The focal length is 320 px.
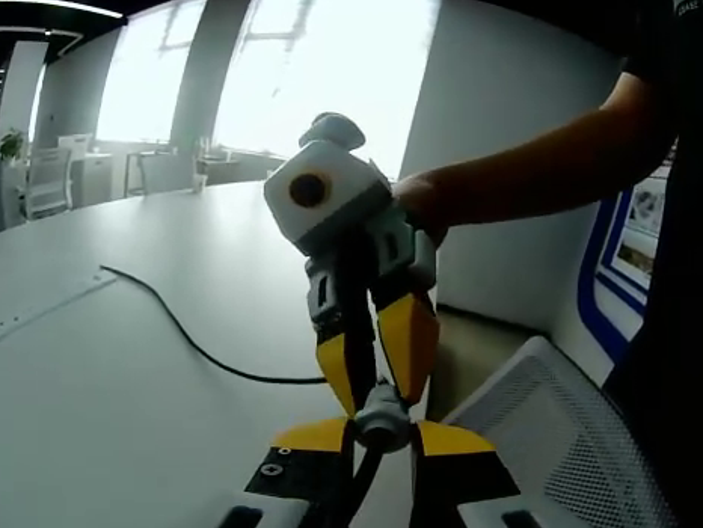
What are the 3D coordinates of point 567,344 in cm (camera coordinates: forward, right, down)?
(189.5, 157.6, 58.3)

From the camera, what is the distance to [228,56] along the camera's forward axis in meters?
2.56

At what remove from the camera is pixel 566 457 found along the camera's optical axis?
0.17 m

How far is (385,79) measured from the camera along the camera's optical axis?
227.6 cm

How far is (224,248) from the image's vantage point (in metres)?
0.76

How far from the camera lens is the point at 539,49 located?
1747 millimetres

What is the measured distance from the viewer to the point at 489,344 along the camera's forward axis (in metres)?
2.22

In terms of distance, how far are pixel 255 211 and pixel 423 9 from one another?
7.485 feet

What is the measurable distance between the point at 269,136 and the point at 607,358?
3.15 meters

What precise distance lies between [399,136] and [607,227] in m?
1.68

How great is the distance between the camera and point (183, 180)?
1.44 meters

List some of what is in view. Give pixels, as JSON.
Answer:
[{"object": "cable", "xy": [368, 469]}]

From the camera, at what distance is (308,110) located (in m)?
2.54

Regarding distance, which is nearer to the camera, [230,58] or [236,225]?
[236,225]

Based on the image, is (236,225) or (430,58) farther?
(430,58)

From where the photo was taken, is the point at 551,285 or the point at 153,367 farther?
the point at 551,285

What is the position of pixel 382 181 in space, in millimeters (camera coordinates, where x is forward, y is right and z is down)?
(204, 20, -54)

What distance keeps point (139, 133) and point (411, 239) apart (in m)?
4.31
